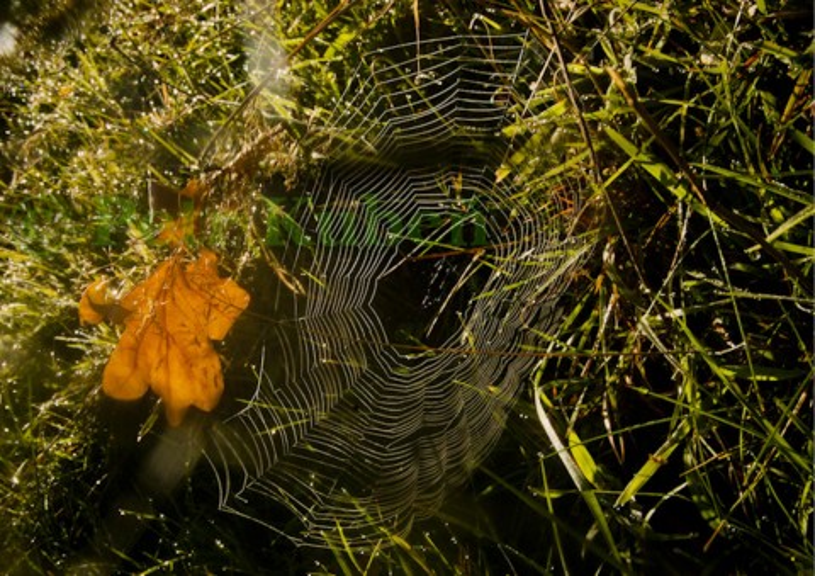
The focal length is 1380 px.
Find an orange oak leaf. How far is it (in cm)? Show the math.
Pixel: (172, 335)
Opposite edges: (136, 398), (209, 252)
Span in the image = √((209 - 136)² + (398 - 252)²) = 163 px
Actual span ≈ 7.1 cm
Depth = focal length × actual span / span in the image = 1380 × 7.1 / 163 = 60.1 cm
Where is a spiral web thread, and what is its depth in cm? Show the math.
Pixel: (406, 294)
Opposite edges: (314, 544), (498, 39)
Span in the image = √((498 - 314)² + (544 - 39)²) = 537 px
Actual span ≈ 23.5 cm
Depth = focal length × actual span / span in the image = 1380 × 23.5 / 537 = 60.4 cm
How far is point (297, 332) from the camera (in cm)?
60.5
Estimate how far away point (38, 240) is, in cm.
64.8
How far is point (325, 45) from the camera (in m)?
0.638
